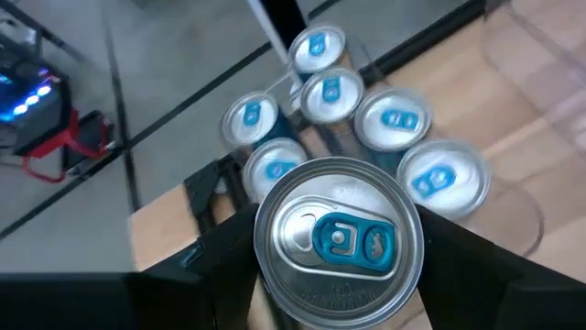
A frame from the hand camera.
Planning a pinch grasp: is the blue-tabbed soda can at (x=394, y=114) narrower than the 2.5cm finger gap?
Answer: nope
